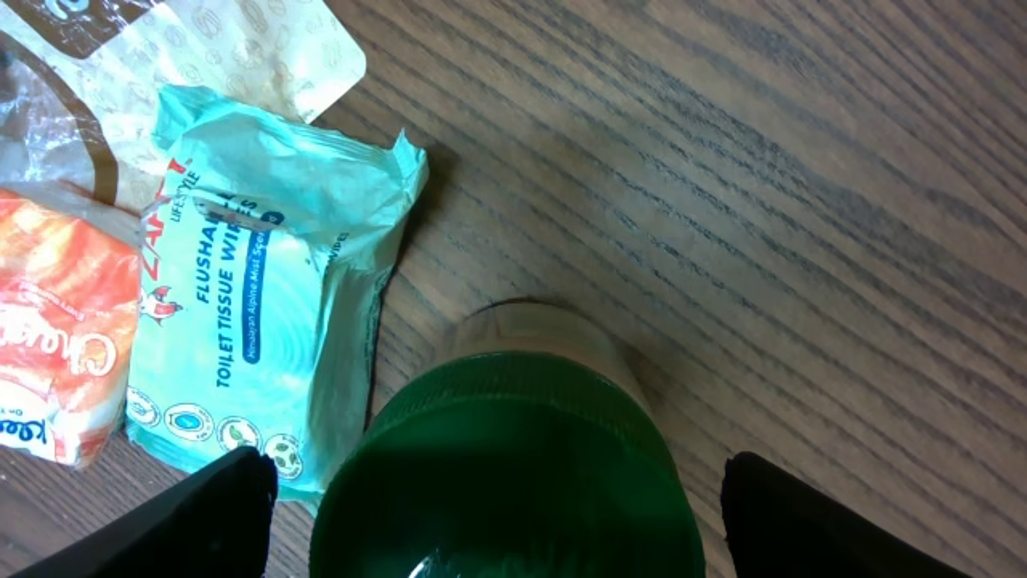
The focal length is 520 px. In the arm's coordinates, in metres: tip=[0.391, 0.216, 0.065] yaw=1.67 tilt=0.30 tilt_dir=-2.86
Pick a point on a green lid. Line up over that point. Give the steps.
Green lid: at (507, 476)
Going straight down, the gripper lands at: (508, 478)
Error right in the image ≈ 0.001 m
Error up in the image ≈ 0.007 m
Image right, in the arm's axes = (cos(yaw), sin(yaw)) = (cos(1.67), sin(1.67)) = (-0.099, 0.995)
Image up, in the arm's axes = (-sin(yaw), cos(yaw)) = (-0.995, -0.099)
Move = error right × image right + error up × image up = 0.001 × (-0.099, 0.995) + 0.007 × (-0.995, -0.099) = (-0.007, 0.000) m
Goal = tip + move = (0.391, 0.216) + (-0.007, 0.000) = (0.384, 0.216) m
Length of the move = √((-0.007)² + 0.000²) = 0.007 m
Lined up already (within 0.02 m)? 0.007 < 0.02, so yes
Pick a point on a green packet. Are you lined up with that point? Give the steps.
Green packet: at (276, 215)
Going straight down, the gripper lands at: (508, 478)
Error right in the image ≈ -0.060 m
Error up in the image ≈ 0.047 m
Image right, in the arm's axes = (cos(yaw), sin(yaw)) = (cos(1.67), sin(1.67)) = (-0.099, 0.995)
Image up, in the arm's axes = (-sin(yaw), cos(yaw)) = (-0.995, -0.099)
Move = error right × image right + error up × image up = -0.060 × (-0.099, 0.995) + 0.047 × (-0.995, -0.099) = (-0.041, -0.064) m
Goal = tip + move = (0.391, 0.216) + (-0.041, -0.064) = (0.350, 0.152) m
Length of the move = √((-0.041)² + (-0.064)²) = 0.076 m
Lined up (within 0.02 m)? 0.076 ≥ 0.02, so no
